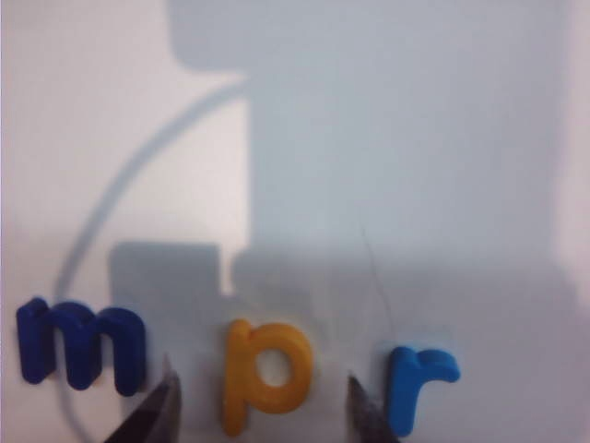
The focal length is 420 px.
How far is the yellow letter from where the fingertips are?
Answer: Around 17 mm.
